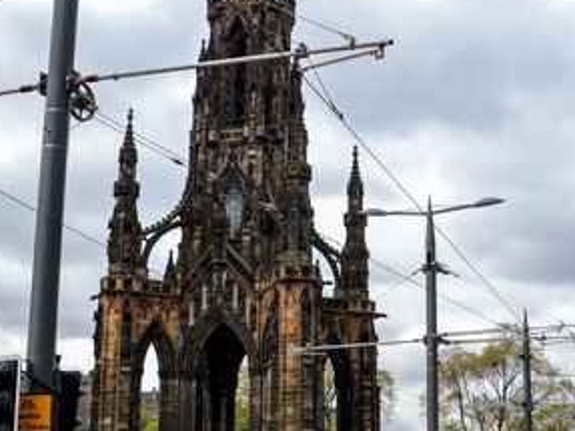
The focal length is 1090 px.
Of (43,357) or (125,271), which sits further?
(125,271)

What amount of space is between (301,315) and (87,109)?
40754 mm

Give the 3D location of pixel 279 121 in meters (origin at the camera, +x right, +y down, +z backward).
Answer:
(-0.45, -5.19, -60.23)

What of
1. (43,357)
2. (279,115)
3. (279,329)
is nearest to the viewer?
(43,357)

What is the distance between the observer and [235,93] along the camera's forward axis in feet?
200

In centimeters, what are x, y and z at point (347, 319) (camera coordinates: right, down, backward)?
(317, 550, -5777)

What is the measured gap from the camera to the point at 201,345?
2169 inches

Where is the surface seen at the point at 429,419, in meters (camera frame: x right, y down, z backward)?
(3.10, 4.46, -23.87)

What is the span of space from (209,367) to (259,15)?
65.4 feet

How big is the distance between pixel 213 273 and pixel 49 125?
45.7 m

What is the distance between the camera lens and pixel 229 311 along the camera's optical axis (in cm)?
5479

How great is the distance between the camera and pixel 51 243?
9668mm

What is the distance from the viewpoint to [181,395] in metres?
54.8

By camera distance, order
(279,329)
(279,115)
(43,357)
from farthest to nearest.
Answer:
(279,115) > (279,329) > (43,357)

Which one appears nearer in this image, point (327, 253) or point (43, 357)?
point (43, 357)

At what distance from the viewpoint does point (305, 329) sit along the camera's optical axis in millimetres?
50781

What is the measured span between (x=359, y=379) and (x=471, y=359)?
1495cm

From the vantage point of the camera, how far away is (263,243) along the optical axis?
55719 millimetres

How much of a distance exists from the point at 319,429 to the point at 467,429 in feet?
78.1

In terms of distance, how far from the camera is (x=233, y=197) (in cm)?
5857

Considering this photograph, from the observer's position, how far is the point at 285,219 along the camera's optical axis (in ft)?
174

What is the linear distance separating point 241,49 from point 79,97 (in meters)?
51.8

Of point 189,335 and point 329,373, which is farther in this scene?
point 329,373
